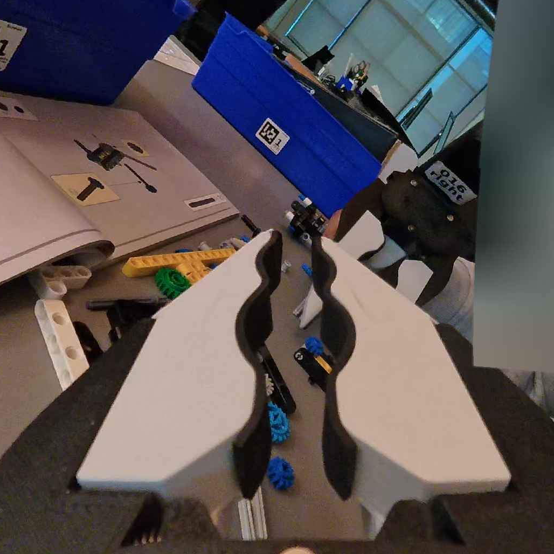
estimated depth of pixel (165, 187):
0.323 metres
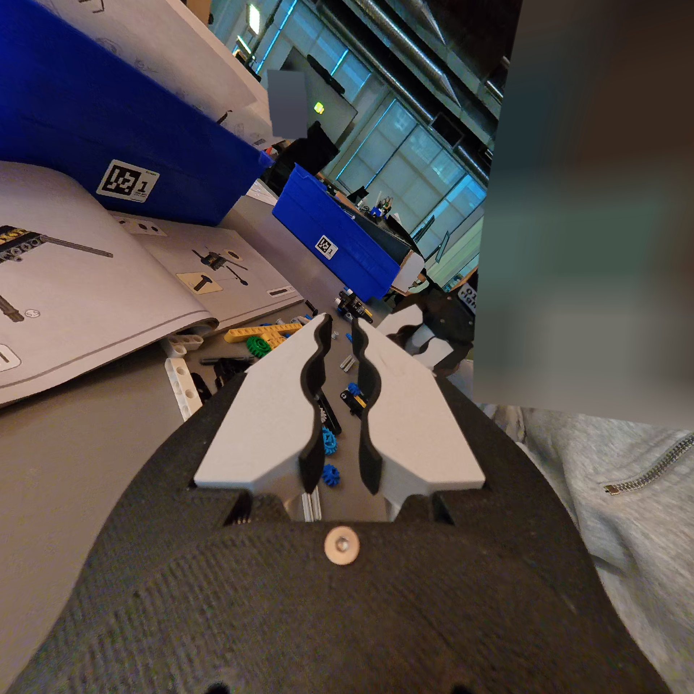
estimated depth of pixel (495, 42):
3.403 metres
